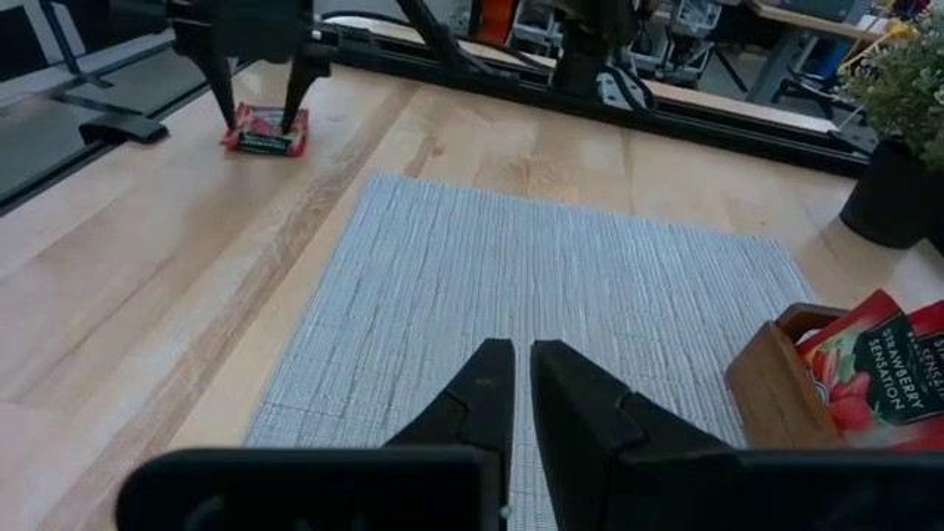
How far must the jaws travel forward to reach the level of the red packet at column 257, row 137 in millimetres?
308 mm
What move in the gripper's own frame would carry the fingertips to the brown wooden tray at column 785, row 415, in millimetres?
146 mm to the right, then 100 mm down, then 103 mm forward
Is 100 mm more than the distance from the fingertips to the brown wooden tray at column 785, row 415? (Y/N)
N
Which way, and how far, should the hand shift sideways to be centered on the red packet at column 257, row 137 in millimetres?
192 mm to the left
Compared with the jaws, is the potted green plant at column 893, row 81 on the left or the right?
Right
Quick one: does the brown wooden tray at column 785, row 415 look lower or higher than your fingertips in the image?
Lower
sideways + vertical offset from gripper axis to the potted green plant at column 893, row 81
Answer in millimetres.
309 mm to the right, then 60 mm up
